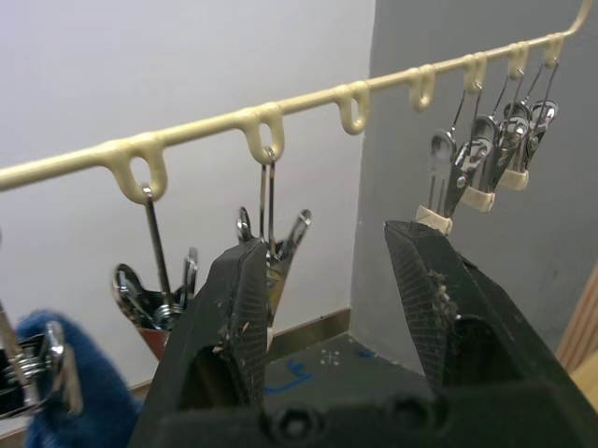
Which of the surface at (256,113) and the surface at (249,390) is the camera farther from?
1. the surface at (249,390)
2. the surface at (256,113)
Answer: 2
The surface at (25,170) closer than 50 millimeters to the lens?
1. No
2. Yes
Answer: 1
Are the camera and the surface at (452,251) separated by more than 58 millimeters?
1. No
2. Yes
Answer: 2
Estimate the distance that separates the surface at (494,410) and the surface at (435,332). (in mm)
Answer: 21 millimeters.
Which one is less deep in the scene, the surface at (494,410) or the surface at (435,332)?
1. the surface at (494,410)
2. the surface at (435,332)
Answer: 1
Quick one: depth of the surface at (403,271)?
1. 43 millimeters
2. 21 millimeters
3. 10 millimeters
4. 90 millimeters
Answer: 4
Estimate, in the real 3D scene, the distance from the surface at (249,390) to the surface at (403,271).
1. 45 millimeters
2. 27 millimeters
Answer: 1
